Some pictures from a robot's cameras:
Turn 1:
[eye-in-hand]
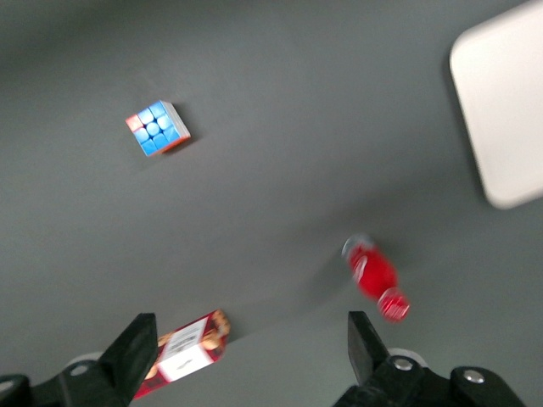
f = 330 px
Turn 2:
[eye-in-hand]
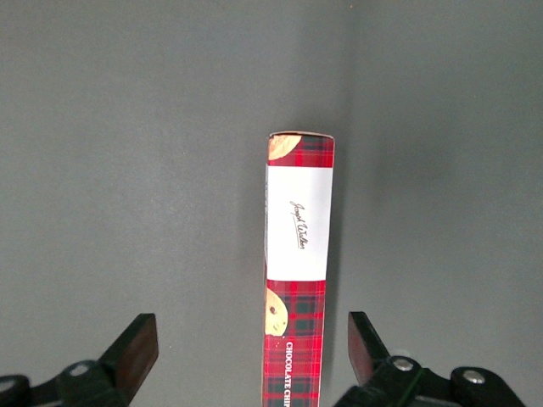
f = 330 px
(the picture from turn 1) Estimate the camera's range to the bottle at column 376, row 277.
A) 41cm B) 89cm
A
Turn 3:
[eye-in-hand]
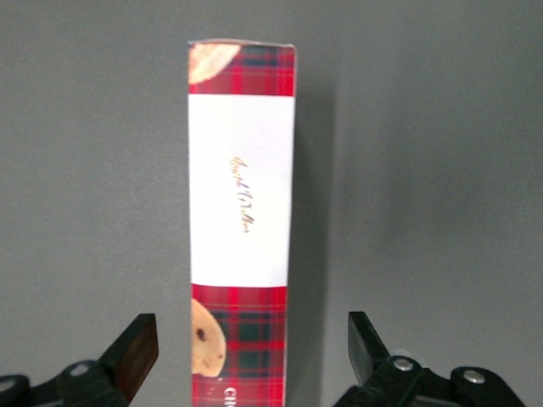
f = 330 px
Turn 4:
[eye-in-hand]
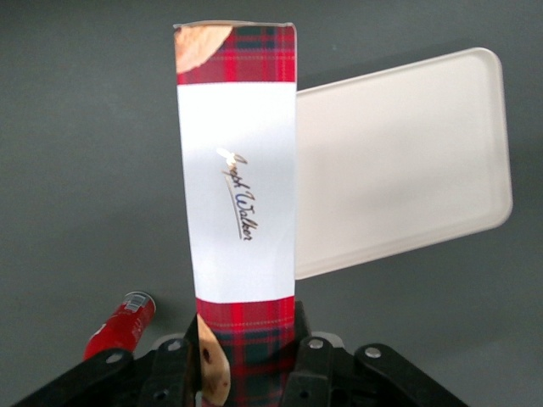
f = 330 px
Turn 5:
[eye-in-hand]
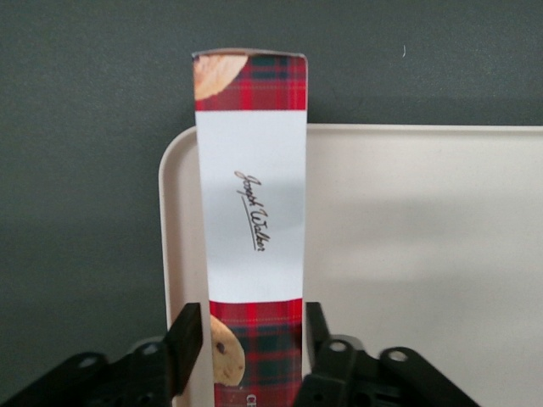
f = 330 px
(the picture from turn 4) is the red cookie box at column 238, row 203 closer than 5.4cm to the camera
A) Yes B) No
B
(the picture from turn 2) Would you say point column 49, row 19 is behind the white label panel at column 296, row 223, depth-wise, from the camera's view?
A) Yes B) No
A
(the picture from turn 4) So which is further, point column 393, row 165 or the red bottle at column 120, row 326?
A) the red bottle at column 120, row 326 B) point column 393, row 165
B
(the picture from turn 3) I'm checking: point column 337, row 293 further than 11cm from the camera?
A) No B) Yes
B
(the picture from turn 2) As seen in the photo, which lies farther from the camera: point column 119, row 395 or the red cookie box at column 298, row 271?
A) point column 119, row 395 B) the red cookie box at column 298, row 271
B
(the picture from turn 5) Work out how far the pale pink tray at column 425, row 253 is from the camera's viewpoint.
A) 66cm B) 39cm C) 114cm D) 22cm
D
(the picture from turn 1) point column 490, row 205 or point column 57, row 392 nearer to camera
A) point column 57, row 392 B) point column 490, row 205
A
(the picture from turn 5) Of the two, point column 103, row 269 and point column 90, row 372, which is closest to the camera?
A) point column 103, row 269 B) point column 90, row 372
B
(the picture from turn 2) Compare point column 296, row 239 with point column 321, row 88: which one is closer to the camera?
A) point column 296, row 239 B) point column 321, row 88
A
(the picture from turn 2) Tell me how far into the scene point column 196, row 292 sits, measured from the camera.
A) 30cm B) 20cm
A
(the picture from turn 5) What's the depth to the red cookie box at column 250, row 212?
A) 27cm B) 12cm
B
